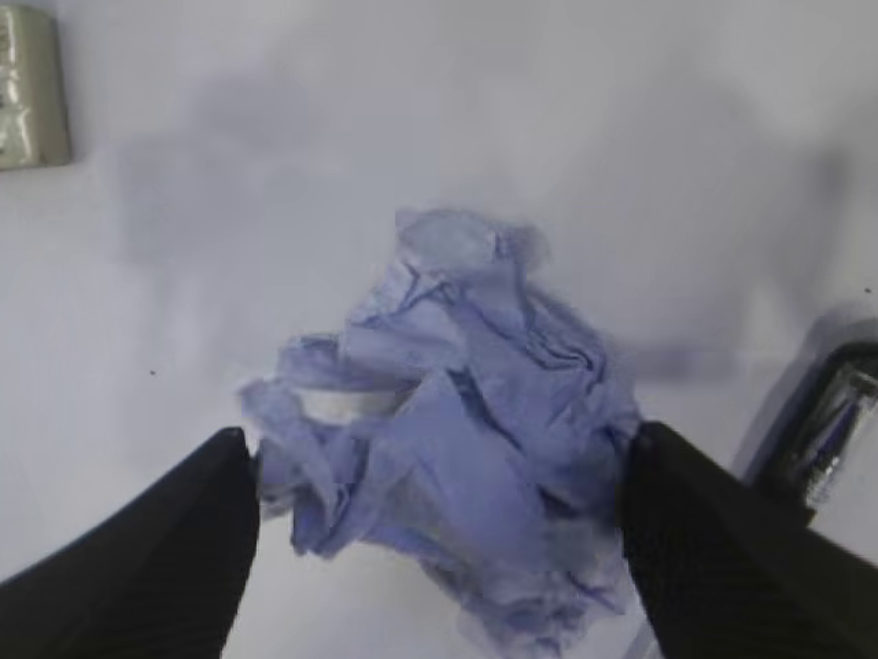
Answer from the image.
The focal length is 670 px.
Relative to my fingertips, how far to the side is the pen @ column 823, row 427?
Right by 81 millimeters
Ignoring left-right and up-down, how far ahead of the fingers along the gripper's pointing direction is the pen @ column 823, row 427?
16 millimeters
how much to nudge the hand left or right for the paper @ column 467, row 413
Right by 5 millimeters
Where do I need to move, side to side and up and down, to be pointing at the eraser @ column 28, row 89?
Left by 81 millimeters / up by 56 millimeters
Would moving the gripper 20 millimeters in its pointing direction leave it still before the eraser @ column 28, row 89?
Yes
How far do you have to raise or lower the gripper, in its own frame, to point straight at the paper @ column 467, row 413?
Up by 9 millimeters
